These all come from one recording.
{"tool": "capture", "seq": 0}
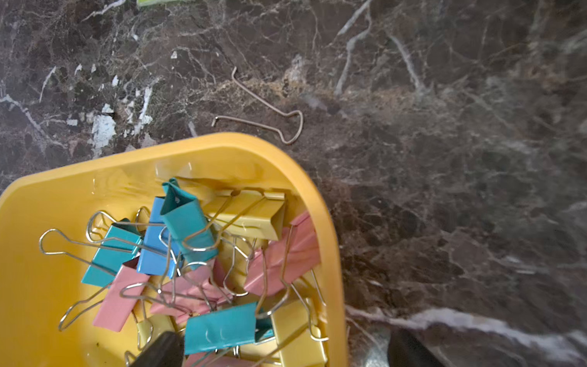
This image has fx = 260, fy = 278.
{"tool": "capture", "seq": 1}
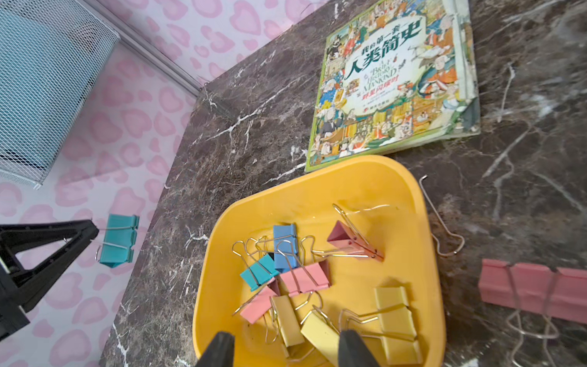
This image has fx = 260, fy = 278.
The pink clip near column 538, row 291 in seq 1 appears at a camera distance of 6.1in.
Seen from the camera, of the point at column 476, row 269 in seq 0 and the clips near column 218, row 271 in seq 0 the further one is the clips near column 218, row 271 in seq 0.
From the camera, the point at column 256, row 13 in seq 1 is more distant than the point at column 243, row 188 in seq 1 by 5.5in.
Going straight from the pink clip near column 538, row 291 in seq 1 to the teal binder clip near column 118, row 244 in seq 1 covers 12.8in.
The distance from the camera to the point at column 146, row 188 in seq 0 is 7.1in.
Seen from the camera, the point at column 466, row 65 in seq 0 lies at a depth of 5.5in.
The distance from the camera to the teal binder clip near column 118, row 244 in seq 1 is 9.6in.
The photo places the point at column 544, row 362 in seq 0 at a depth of 4.6in.
